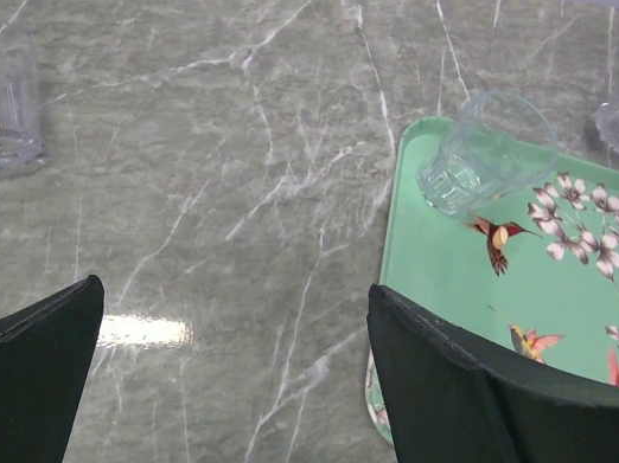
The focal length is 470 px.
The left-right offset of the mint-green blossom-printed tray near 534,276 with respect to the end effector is 26.5 cm to the right.
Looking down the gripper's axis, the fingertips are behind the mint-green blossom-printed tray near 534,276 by 16.7 cm.
